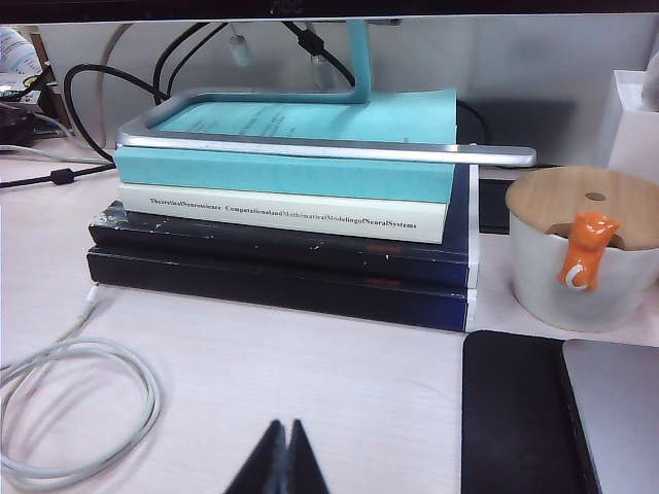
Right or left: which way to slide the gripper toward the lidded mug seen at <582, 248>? right
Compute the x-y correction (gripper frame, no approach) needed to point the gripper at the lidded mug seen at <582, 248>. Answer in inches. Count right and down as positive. (5.6, 2.2)
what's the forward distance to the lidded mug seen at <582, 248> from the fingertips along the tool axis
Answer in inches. 6.4
